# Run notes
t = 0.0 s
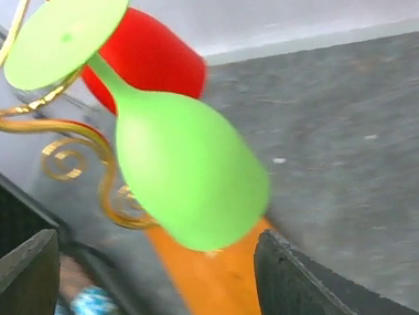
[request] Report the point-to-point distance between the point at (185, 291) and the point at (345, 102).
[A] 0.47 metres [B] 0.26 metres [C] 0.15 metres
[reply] B
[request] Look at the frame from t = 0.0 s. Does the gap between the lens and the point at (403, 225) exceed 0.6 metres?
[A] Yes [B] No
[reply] B
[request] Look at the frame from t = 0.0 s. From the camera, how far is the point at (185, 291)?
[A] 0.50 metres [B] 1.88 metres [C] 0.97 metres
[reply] A
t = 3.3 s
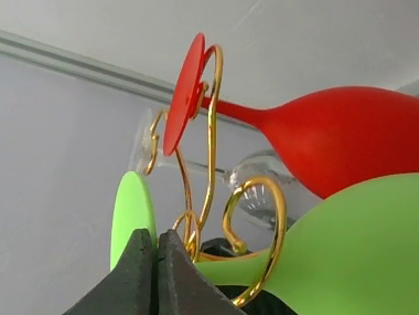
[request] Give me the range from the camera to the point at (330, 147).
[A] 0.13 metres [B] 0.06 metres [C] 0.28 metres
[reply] C
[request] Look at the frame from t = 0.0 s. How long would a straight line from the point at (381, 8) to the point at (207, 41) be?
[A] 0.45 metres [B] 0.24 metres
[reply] B
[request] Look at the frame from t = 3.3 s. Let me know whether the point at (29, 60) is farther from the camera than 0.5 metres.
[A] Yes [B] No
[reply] A
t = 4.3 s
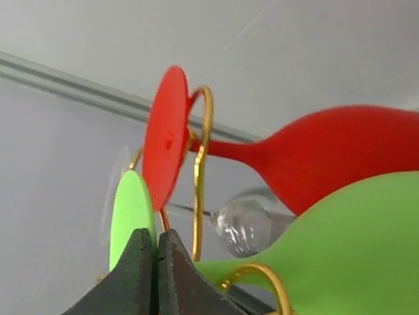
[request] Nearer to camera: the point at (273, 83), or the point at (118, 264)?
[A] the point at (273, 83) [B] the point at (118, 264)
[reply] B
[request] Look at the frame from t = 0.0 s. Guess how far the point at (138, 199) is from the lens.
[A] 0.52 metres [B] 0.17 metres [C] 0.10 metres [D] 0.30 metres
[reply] D
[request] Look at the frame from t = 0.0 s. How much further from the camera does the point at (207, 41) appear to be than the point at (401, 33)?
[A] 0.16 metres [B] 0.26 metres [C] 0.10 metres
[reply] A
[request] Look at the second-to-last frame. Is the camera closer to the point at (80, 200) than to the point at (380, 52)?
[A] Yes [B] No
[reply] B
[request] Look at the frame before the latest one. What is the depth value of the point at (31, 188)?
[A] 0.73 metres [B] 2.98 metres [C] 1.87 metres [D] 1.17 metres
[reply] A
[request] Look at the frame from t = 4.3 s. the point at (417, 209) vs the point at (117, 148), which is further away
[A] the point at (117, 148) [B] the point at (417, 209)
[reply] A
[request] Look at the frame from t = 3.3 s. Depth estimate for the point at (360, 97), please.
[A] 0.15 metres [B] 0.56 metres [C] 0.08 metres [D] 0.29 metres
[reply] D
